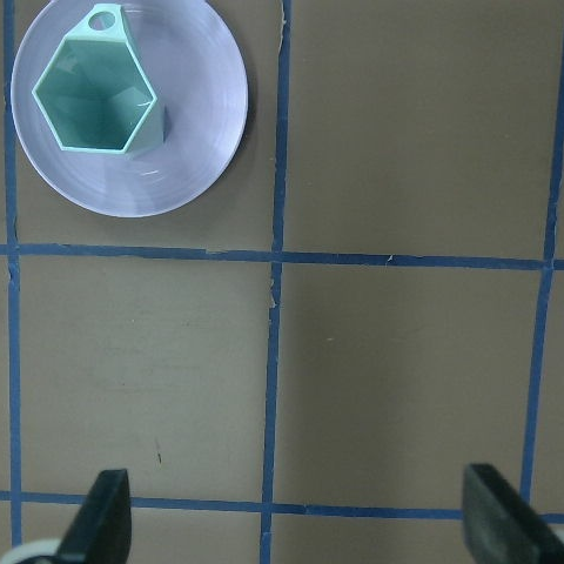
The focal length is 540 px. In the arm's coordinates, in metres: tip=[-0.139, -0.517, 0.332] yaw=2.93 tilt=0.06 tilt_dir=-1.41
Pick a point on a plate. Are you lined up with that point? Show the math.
Plate: at (194, 147)
Going straight down, the gripper lands at: (274, 323)
Error right in the picture ~ -0.069 m
Error up in the picture ~ 0.159 m
Picture right, in the arm's axes = (cos(yaw), sin(yaw)) = (cos(2.93), sin(2.93)) = (-0.978, 0.210)
Picture up, in the arm's axes = (-sin(yaw), cos(yaw)) = (-0.210, -0.978)
Move = error right * picture right + error up * picture up = -0.069 * (-0.978, 0.210) + 0.159 * (-0.210, -0.978) = (0.034, -0.170) m
New position = tip + move = (-0.139, -0.517) + (0.034, -0.170) = (-0.105, -0.687) m
Length of the move = sqrt(0.034**2 + (-0.170)**2) = 0.173 m
Lined up (within 0.02 m)? 0.173 >= 0.02, so no
